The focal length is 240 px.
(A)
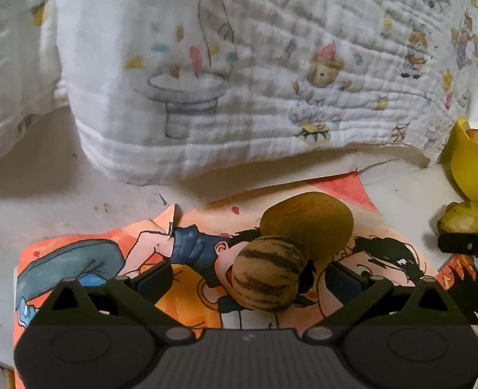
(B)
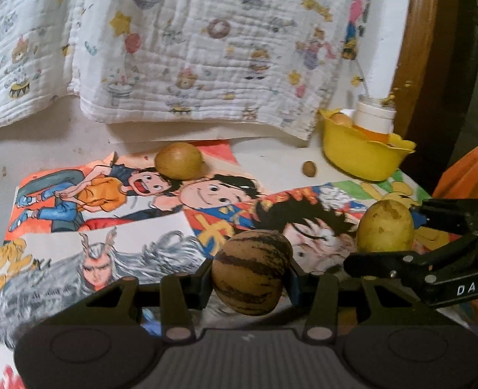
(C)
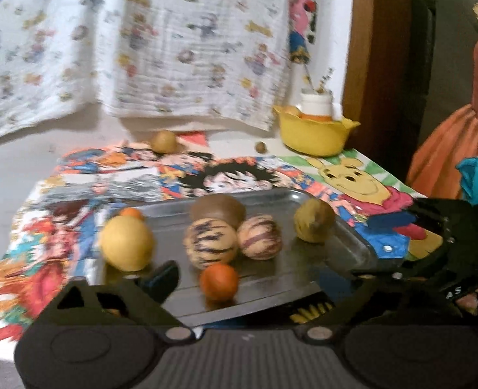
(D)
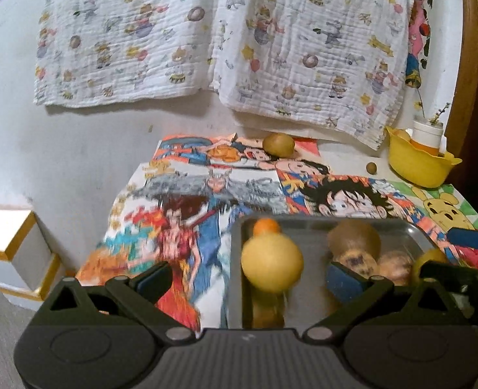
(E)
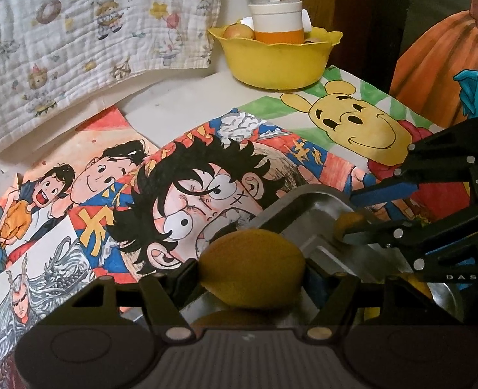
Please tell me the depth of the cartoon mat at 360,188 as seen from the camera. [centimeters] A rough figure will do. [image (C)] 44cm from the camera.
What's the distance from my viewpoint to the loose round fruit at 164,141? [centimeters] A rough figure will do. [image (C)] Roughly 50cm from the viewpoint.
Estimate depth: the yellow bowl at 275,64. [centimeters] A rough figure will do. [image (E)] Depth: 31cm.
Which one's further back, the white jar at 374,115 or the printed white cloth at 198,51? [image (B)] The white jar lies farther out.
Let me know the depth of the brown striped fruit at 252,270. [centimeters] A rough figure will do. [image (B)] Around 12cm.
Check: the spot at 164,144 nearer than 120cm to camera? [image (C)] yes
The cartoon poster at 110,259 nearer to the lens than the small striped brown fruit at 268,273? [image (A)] no
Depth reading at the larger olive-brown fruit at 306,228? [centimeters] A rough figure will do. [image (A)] Maybe 16cm.
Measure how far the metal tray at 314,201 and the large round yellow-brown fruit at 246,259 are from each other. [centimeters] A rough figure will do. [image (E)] I get 11cm.
